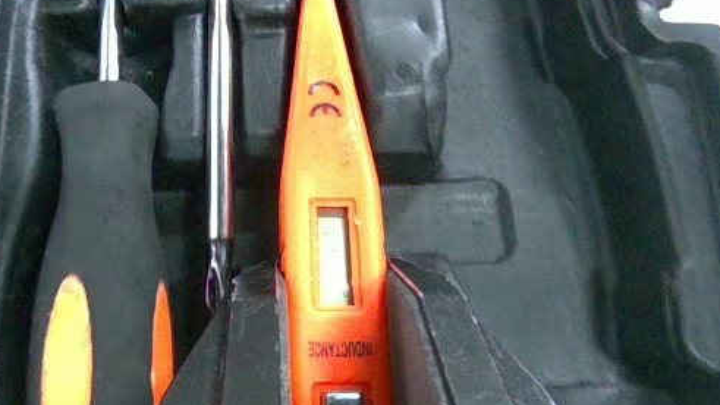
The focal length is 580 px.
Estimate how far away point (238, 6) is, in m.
0.109
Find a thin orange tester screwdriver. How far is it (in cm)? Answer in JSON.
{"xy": [330, 188], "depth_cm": 9.1}
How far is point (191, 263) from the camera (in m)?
0.112
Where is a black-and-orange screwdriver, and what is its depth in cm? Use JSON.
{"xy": [96, 366], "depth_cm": 8.8}
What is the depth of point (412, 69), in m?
0.106
